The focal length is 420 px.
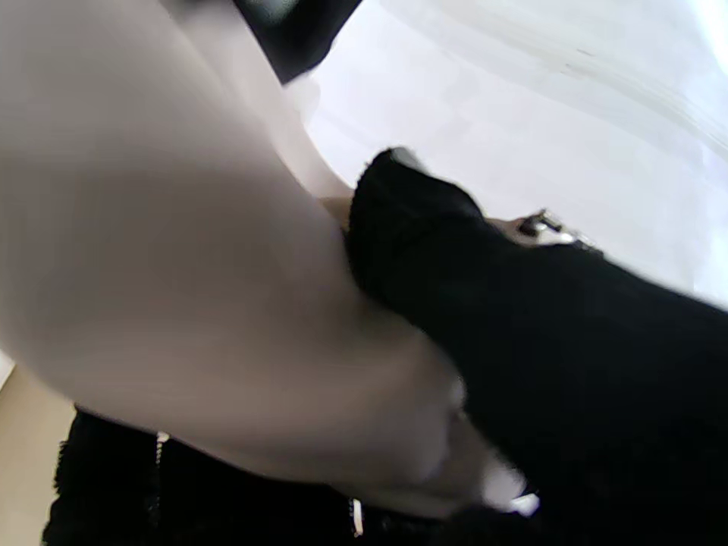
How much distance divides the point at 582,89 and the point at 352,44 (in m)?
0.308

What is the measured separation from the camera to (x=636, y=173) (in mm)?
563

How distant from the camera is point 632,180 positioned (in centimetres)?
56.1

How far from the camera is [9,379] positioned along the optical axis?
0.336 m

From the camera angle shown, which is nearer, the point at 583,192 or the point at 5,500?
the point at 5,500

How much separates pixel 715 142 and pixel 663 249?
0.179 m

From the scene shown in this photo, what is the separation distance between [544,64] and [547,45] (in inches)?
1.10

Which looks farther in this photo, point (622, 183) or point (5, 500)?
point (622, 183)

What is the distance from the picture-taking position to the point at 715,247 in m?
0.570

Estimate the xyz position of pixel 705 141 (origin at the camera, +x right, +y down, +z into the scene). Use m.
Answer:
(0.453, -0.176, 0.592)

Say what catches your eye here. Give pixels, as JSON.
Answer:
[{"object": "pouch", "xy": [145, 250]}]

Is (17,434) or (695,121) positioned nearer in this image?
(17,434)

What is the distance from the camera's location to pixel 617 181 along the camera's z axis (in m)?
0.557

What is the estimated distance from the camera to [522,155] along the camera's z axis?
0.544 metres

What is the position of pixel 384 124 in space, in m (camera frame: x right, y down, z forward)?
(0.024, -0.182, 0.512)

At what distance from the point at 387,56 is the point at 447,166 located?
6.26 inches

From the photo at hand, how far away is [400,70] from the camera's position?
0.527m

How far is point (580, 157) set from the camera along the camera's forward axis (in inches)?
21.84
